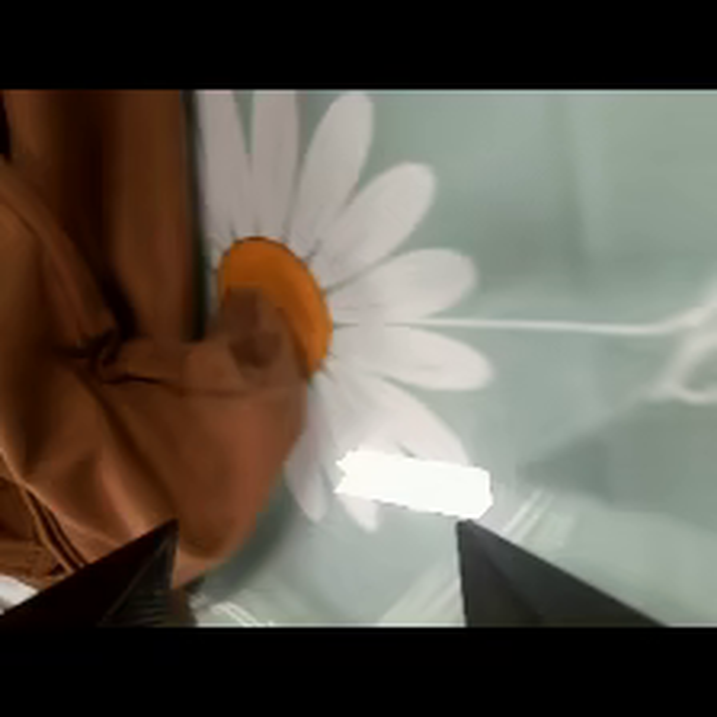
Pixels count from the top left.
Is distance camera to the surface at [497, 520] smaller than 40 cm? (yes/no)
yes
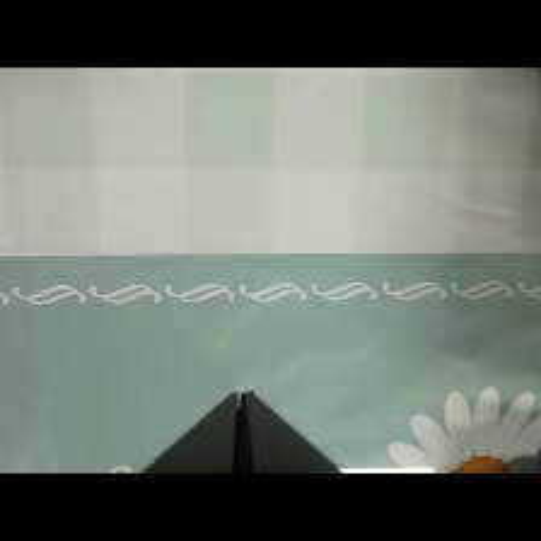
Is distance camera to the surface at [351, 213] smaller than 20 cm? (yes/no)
no
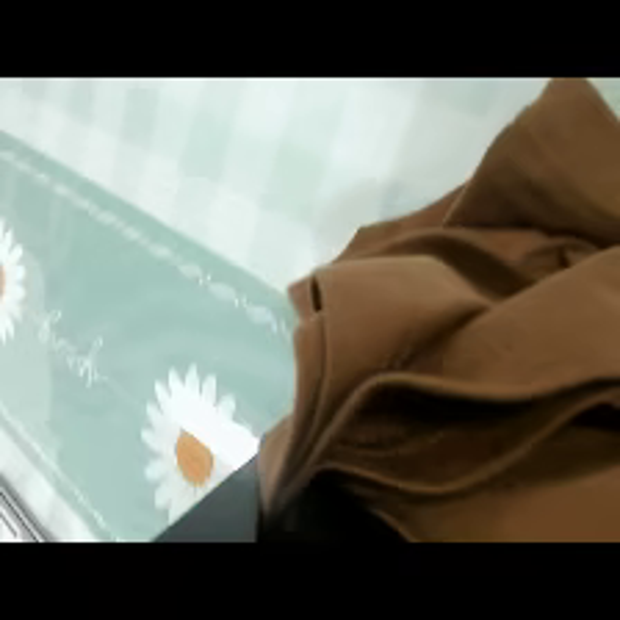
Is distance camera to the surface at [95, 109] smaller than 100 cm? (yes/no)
yes
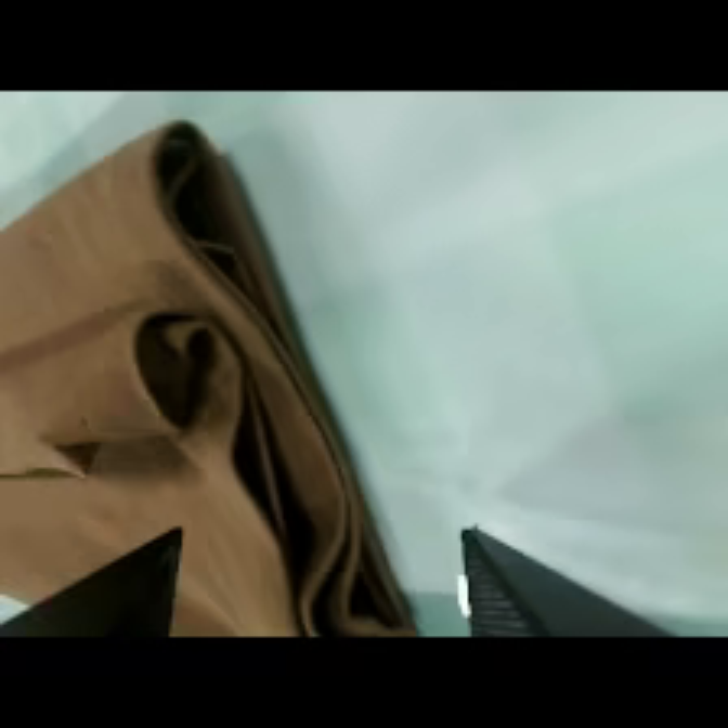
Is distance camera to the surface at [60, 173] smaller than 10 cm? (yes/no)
no
